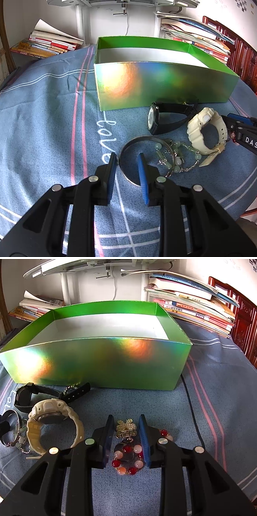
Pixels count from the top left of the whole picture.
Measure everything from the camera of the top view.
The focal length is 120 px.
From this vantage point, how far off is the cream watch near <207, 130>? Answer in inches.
Approximately 6.3 inches.
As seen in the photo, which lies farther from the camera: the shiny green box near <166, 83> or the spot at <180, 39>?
It would be the spot at <180, 39>.
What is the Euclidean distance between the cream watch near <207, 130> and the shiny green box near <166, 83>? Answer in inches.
Estimated: 3.8 inches.
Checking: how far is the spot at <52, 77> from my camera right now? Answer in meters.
Depth: 0.239 meters.
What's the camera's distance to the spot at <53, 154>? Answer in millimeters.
Somewhere near 127 millimeters.
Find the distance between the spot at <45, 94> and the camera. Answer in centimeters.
Close to 19.6 centimeters.
